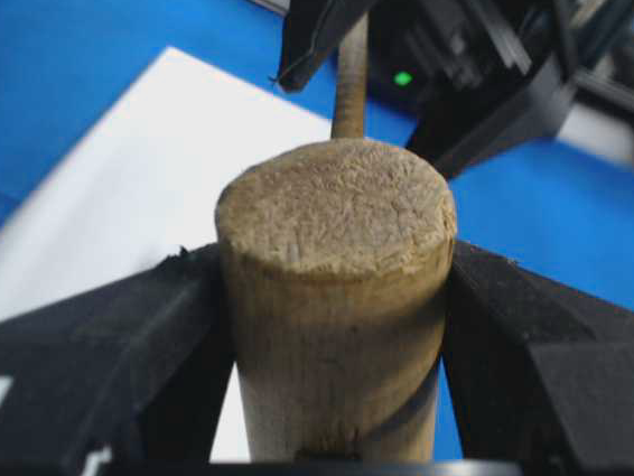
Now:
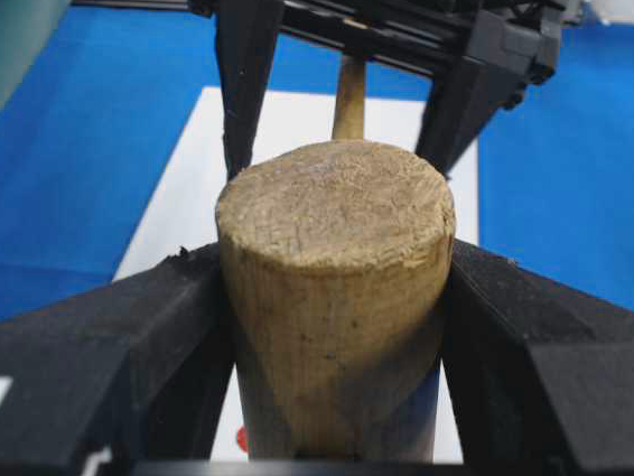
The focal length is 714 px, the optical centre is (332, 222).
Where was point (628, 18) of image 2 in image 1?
[570, 138]
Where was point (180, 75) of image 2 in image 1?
[147, 31]
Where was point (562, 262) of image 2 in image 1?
hidden
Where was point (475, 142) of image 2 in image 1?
hidden
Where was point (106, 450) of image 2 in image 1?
on the gripper
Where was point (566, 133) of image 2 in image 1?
[491, 223]
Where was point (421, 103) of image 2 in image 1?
hidden
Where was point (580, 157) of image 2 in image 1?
[498, 250]
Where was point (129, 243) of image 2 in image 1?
[45, 182]
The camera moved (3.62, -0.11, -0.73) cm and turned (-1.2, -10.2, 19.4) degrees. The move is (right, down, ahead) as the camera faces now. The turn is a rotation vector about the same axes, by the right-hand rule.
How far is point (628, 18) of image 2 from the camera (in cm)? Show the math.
In image 1: (570, 138)
Lens distortion: small
Without the rotation = (570, 138) rotated by (1.2, 10.2, -19.4) degrees = (671, 13)
Shift in x = 671 - 628 = 43 px
Pixels from centre = 671 - 332 = 339 px
Depth = (focal length × move right - pixels from centre × move ahead) / shift = (714 × 3.62 - 339 × (-0.73)) / 43 = (2584.68 - (-247.47)) / 43 = 2832.15 / 43 = 65.9 cm
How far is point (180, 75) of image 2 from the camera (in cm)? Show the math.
In image 1: (147, 31)
Lens distortion: small
Without the rotation = (147, 31) rotated by (1.2, 10.2, -19.4) degrees = (222, 72)
Shift in x = 222 - 180 = 42 px
Pixels from centre = 222 - 332 = -110 px
Depth = (focal length × move right - pixels from centre × move ahead) / shift = (714 × 3.62 - (-110) × (-0.73)) / 42 = (2584.68 - 80.3) / 42 = 2504.38 / 42 = 59.6 cm
